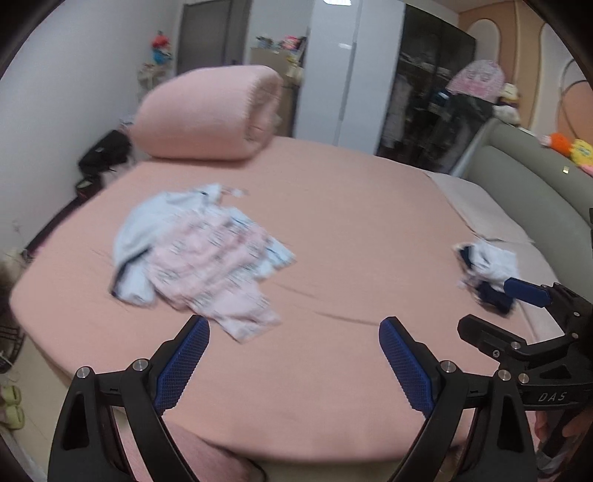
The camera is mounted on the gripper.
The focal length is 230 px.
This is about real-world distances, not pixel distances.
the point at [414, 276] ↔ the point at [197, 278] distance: 19.4 in
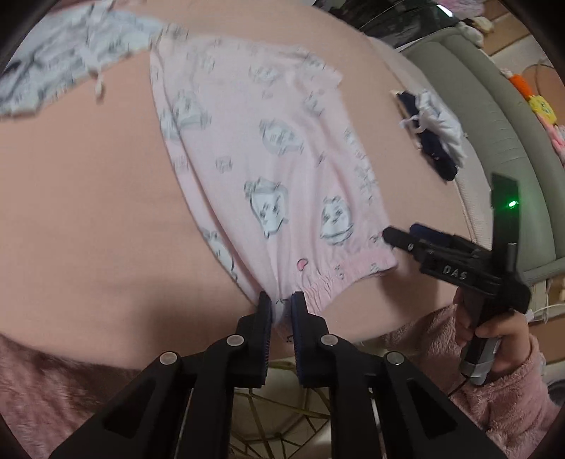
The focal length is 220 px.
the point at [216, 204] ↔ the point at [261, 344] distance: 3.3 in
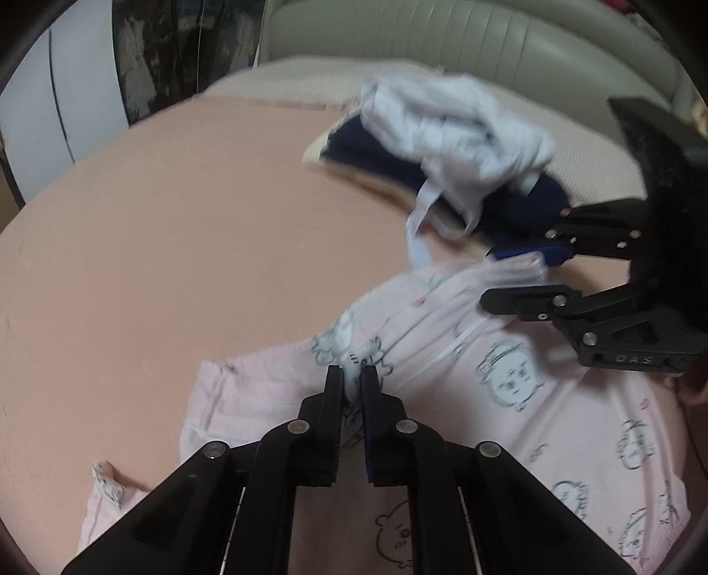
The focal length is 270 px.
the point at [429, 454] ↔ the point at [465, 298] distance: 3.8 in
